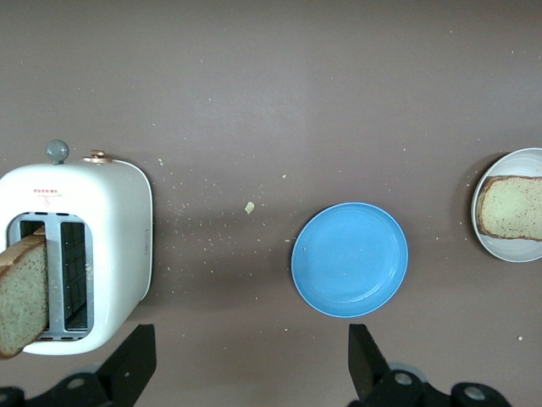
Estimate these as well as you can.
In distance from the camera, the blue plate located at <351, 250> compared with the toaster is farther.
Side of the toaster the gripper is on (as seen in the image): right
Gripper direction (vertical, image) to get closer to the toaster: up.
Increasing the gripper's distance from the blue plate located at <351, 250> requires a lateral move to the left.
